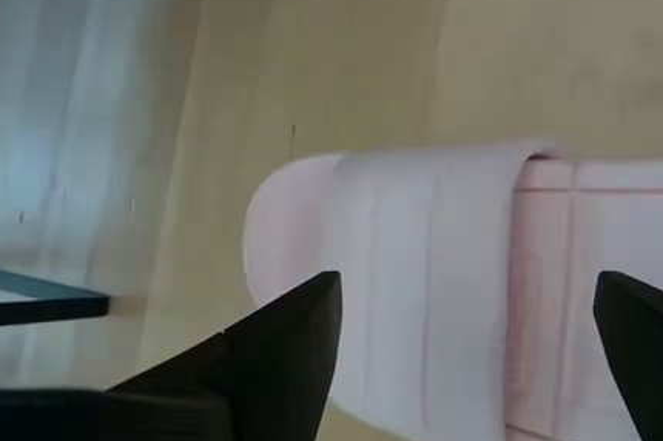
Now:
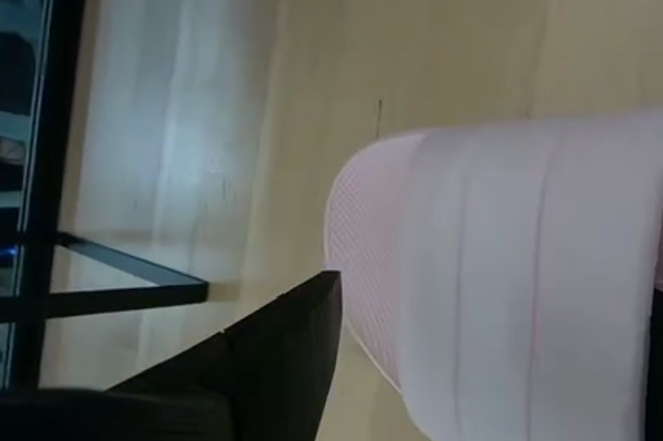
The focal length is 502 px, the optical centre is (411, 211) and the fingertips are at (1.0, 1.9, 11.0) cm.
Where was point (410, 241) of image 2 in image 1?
[328, 242]
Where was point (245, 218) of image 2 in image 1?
[153, 237]
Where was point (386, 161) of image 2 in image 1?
[306, 178]
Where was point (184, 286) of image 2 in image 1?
[78, 299]
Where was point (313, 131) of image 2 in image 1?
[227, 156]
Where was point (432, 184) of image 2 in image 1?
[345, 197]
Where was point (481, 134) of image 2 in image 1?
[384, 159]
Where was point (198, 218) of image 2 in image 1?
[97, 237]
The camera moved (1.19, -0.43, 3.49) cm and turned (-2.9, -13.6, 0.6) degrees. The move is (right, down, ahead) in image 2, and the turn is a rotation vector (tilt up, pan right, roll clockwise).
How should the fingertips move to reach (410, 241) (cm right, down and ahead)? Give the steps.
Same point in image 1: (328, 242)
Lens distortion: small
With the camera's turn undone = (328, 242) rotated by (2.9, 13.6, -0.6) degrees = (448, 216)
Parallax in x = 448 - 410 = 38 px
Pixels from centre = 448 - 411 = 37 px
Depth = (focal length · move right - pixels from centre · move ahead) / parallax = (502 · 1.19 - 37 · 3.49) / 38 = (597.38 - 129.13) / 38 = 468.25 / 38 = 12.3 cm
Right of the camera = (x - centre x) · depth / focal length = (410 - 411) · 12.3 / 502 = 0.0 cm
Down from the camera = (y - centre y) · depth / focal length = (241 - 211) · 12.3 / 502 = 0.7 cm
Offset = (right, down, depth) - fingertips = (0.0, 0.7, 12.3) - (1.0, 1.9, 11.0) = (-1.0, -1.2, 1.3) cm
If I closed now, would that point be between the fingertips? no
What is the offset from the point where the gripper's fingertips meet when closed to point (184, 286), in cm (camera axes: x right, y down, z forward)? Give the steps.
Same point in image 1: (78, 299)
Lens distortion: small
With the camera's turn undone = (78, 299) rotated by (2.9, 13.6, -0.6) degrees = (231, 267)
Parallax in x = 231 - 184 = 47 px
Pixels from centre = 231 - 411 = -180 px
Depth = (focal length · move right - pixels from centre · move ahead) / parallax = (502 · 1.19 - (-180) · 3.49) / 47 = (597.38 - (-628.2)) / 47 = 1225.58 / 47 = 26.1 cm
Right of the camera = (x - centre x) · depth / focal length = (184 - 411) · 26.1 / 502 = -11.8 cm
Down from the camera = (y - centre y) · depth / focal length = (286 - 211) · 26.1 / 502 = 3.9 cm
Offset = (right, down, depth) - fingertips = (-11.8, 3.9, 26.1) - (1.0, 1.9, 11.0) = (-12.8, 2.0, 15.1) cm
If I closed now, would that point be between the fingertips? no
